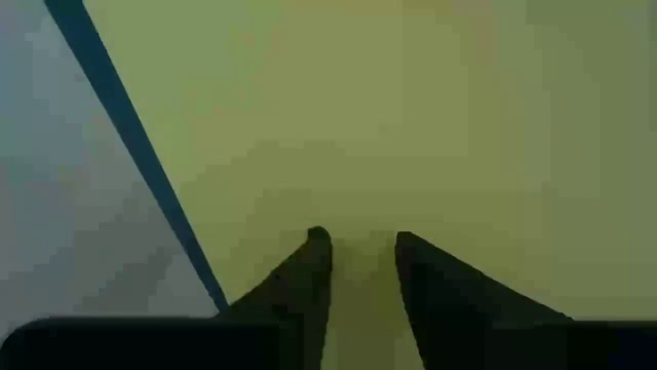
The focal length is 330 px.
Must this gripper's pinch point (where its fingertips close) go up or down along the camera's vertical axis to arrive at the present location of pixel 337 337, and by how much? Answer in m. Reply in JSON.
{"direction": "down", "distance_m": 0.031}

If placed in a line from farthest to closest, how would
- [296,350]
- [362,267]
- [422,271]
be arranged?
[362,267] → [422,271] → [296,350]

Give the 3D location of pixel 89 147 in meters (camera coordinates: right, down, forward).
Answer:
(-0.081, -0.014, 0.110)

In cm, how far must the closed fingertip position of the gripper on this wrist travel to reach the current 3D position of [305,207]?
2.3

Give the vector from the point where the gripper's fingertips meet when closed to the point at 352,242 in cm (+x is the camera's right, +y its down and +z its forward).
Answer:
(-0.3, -0.1, 0.2)

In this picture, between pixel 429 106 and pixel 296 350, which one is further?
pixel 429 106

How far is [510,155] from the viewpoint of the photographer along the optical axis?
11.3 centimetres

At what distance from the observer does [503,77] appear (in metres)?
0.109

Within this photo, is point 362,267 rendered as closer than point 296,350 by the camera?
No

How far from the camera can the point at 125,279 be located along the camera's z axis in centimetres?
10.5

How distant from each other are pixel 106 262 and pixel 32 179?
1.47 inches

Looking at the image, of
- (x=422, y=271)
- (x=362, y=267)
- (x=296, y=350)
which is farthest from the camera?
(x=362, y=267)

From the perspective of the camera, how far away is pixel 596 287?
0.393 ft

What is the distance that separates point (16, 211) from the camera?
0.347ft

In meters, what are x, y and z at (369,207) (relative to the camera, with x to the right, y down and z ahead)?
(0.013, 0.006, 0.111)

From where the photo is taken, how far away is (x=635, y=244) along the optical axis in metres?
0.120

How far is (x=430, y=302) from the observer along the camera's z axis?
0.077m

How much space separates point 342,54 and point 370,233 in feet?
0.194

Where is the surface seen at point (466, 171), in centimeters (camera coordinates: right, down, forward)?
(4.6, -0.6, 11.2)

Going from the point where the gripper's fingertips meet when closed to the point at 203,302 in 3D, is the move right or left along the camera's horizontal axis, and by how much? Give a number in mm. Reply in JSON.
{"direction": "left", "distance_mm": 51}

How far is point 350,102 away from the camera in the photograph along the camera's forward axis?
10.8 centimetres

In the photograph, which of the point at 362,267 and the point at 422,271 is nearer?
the point at 422,271

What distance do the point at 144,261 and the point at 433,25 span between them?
120 millimetres

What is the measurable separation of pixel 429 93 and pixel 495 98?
0.023 meters

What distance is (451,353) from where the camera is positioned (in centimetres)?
6.8
